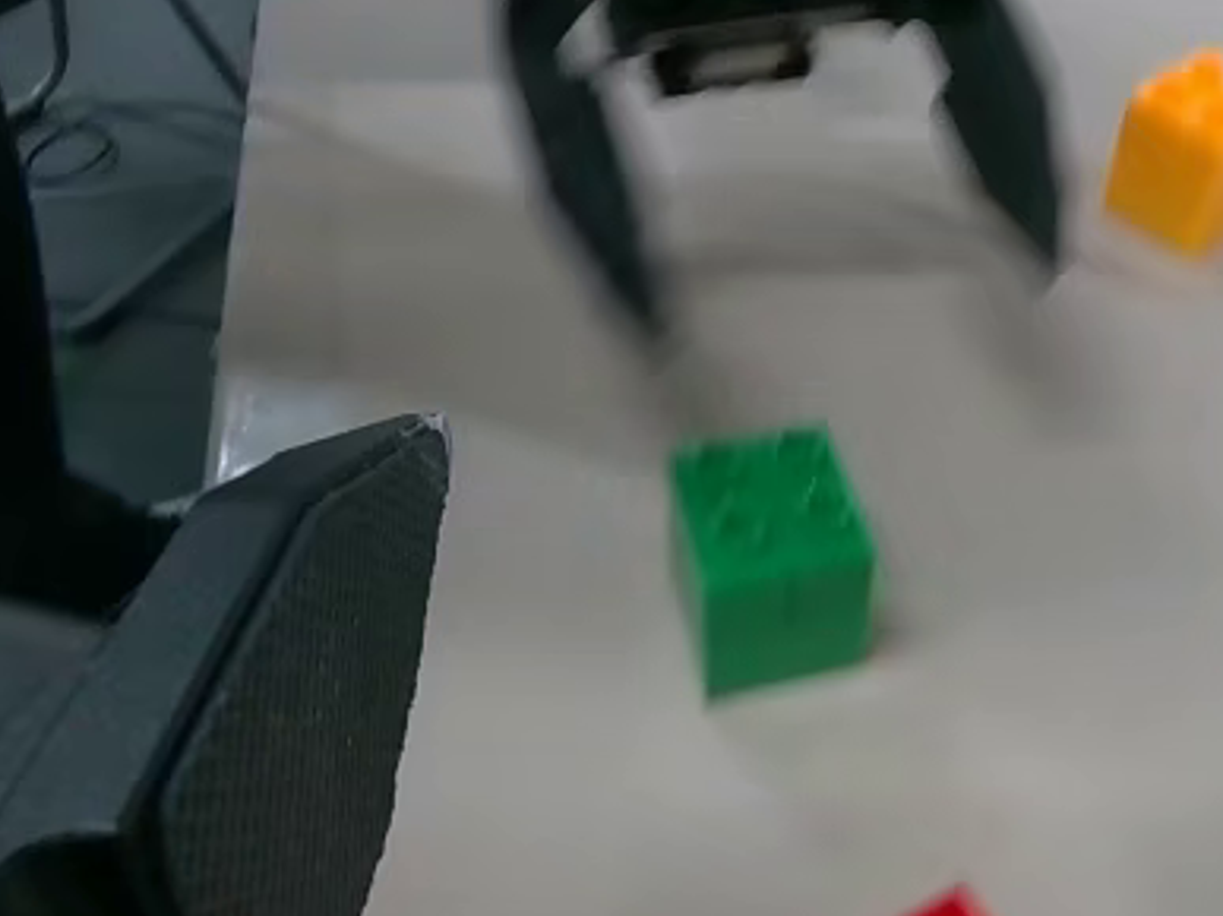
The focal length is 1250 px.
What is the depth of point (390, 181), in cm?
33.2
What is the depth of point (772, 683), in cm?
22.5
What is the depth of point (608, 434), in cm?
26.6
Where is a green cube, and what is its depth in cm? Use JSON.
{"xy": [772, 563], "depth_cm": 20.6}
